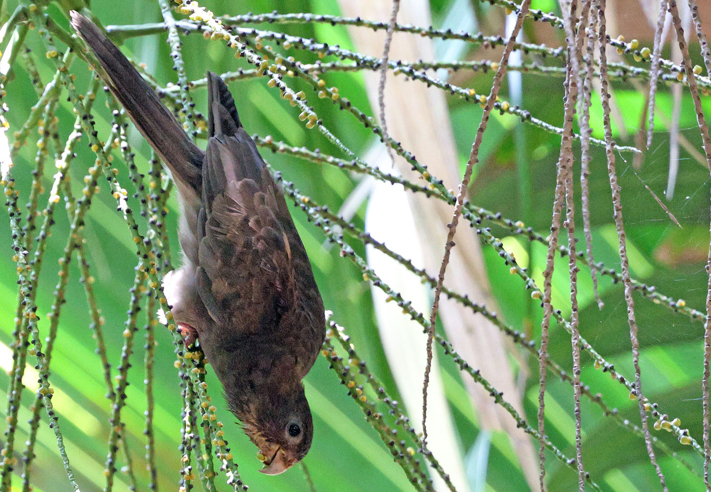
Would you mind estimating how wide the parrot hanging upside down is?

roughly 87 millimetres

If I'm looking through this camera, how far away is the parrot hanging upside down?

roughly 592 millimetres

